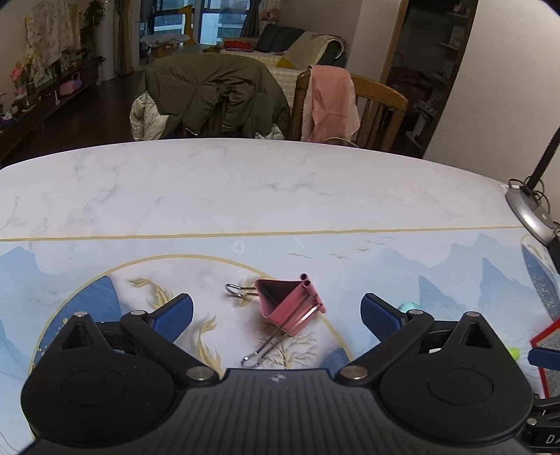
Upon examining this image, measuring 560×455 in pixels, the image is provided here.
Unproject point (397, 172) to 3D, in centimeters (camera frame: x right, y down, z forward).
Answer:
(18.7, -9.5, 37.1)

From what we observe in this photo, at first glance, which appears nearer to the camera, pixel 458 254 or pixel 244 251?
pixel 244 251

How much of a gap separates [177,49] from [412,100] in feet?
10.153

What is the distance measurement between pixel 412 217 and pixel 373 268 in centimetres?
11.7

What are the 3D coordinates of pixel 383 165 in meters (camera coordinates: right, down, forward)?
(0.167, -0.107, 0.378)

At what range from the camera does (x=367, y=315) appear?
0.417 ft

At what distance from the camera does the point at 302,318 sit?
6.42 inches

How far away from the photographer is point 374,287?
0.708 feet

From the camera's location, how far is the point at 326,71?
2.497 ft

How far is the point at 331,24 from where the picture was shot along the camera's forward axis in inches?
64.77

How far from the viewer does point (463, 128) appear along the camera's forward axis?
767 millimetres

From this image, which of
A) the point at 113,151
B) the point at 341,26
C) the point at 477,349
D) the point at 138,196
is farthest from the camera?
the point at 341,26

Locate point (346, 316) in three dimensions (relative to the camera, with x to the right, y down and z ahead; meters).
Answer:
(0.054, 0.065, 0.193)

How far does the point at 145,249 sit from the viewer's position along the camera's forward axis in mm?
208

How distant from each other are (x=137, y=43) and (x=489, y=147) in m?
4.850

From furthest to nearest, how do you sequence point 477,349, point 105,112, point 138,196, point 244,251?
point 105,112
point 138,196
point 244,251
point 477,349

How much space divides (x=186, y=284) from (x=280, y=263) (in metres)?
0.080

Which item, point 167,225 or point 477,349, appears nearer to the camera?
point 477,349

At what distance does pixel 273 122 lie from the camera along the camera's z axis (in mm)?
931

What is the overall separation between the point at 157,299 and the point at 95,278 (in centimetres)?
6.2

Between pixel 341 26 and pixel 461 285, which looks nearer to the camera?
pixel 461 285

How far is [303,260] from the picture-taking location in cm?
22.6

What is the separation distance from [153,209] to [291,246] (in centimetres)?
14.1
